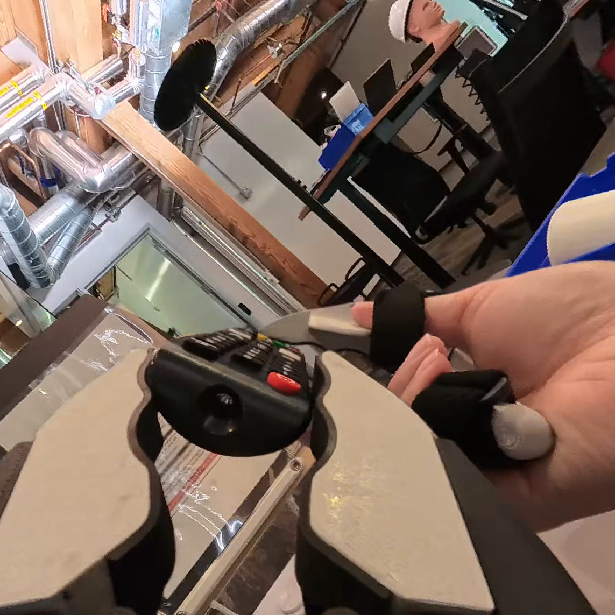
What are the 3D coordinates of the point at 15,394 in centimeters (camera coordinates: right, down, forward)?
(-38.9, 11.4, 51.2)

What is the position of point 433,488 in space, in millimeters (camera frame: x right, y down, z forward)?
(23, 34, 81)

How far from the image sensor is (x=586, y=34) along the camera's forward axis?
4.29m

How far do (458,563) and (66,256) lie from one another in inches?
159.00

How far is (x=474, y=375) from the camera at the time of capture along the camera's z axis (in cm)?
14.0

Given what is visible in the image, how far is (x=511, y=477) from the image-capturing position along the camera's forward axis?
0.445 ft

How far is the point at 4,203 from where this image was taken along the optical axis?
2.54 metres

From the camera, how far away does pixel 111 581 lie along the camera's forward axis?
0.06 meters

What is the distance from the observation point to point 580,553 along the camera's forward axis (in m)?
0.32

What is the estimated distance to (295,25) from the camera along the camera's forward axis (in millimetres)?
5619

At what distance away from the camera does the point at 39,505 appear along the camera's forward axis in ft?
0.21

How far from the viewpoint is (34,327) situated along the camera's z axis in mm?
3526

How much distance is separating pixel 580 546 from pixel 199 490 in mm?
337

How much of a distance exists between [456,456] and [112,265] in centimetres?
448.2

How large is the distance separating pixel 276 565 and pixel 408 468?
851 mm

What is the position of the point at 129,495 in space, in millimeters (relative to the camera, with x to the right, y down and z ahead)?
(-32, 34, 69)
